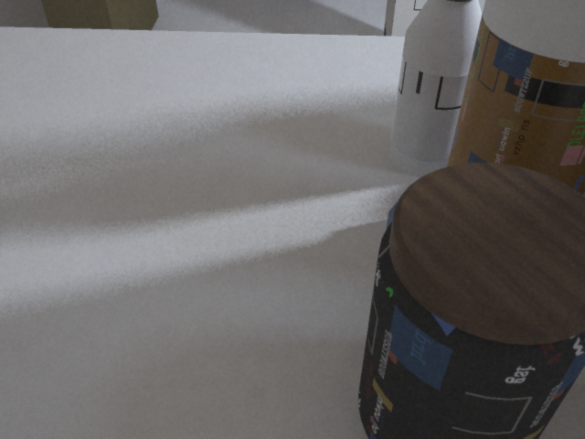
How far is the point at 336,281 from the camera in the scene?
1.132 ft

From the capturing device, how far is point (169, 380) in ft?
0.975

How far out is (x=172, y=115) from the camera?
0.476 meters

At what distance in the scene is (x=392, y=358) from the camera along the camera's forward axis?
213mm

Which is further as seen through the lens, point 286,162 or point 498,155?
point 286,162

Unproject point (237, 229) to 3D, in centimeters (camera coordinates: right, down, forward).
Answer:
(-3.7, 0.6, 37.8)

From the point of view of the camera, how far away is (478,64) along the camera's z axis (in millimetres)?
270

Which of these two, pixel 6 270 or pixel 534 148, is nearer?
pixel 534 148

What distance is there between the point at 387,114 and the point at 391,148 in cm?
6.1

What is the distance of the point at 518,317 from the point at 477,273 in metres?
0.018

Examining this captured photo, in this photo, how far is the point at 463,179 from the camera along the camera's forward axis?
21.4cm

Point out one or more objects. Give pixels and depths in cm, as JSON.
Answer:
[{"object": "jar", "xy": [475, 306], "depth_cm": 17.2}]

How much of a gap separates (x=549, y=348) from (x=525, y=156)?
0.118 meters

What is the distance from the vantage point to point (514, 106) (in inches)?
10.16

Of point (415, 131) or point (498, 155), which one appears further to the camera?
point (415, 131)

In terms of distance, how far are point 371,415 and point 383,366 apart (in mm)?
43

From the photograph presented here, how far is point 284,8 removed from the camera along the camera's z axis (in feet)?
7.019

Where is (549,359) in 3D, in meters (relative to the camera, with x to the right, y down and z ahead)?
(0.081, 0.044, 0.179)
